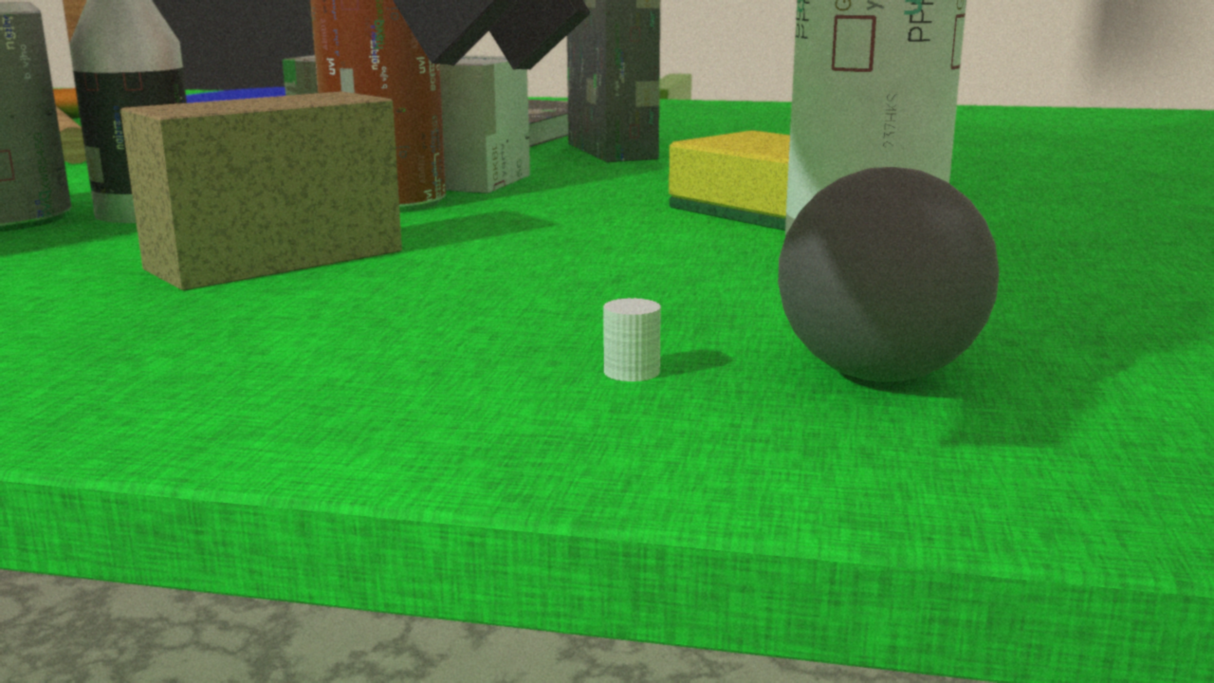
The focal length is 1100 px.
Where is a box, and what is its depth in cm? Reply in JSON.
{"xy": [262, 185], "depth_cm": 46.4}
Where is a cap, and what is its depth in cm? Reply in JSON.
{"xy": [632, 340], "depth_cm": 34.7}
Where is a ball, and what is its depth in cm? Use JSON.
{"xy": [888, 274], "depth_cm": 31.3}
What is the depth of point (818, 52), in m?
0.42
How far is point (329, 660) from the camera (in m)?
1.61
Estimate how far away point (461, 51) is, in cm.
22.1
